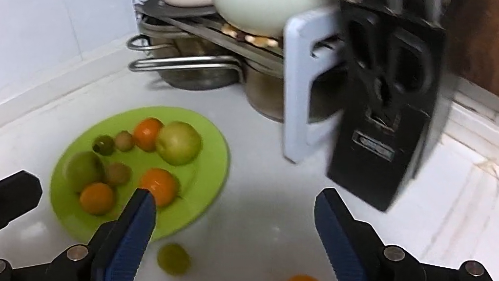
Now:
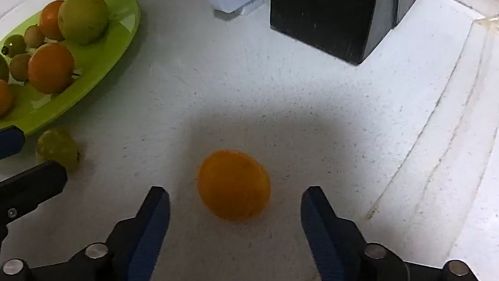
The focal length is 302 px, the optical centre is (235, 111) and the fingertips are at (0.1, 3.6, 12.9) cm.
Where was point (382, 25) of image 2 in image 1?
[405, 182]
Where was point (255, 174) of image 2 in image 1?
out of view
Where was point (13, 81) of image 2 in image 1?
[111, 184]
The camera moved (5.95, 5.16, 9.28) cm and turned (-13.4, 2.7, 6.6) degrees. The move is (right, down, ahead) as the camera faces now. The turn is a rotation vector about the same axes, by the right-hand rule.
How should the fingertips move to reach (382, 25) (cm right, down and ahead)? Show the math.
Same point in image 1: (405, 182)
Lens distortion: too large to triangulate
Depth ≈ 18.8 cm
Right of the camera ≈ 10.3 cm
Down from the camera ≈ -6.1 cm
From the fingertips = (right, down, depth) - fingertips = (10.3, -6.1, 18.8) - (0.1, 3.6, 12.9) = (10.2, -9.7, 5.9) cm
Between the fingers? no
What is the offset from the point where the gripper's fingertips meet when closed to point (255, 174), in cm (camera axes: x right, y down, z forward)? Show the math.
Same point in image 1: out of view, so can't triangulate
Depth ≈ 12.9 cm
Right of the camera = (x - centre x) × depth / focal length = (255 - 235) × 12.9 / 302 = 0.9 cm
Down from the camera = (y - centre y) × depth / focal length = (174 - 111) × 12.9 / 302 = 2.7 cm
From the fingertips = (right, down, depth) - fingertips = (0.9, 2.7, 12.9) - (0.1, 3.6, 12.9) = (0.8, -0.9, 0.0) cm
Between the fingers? yes
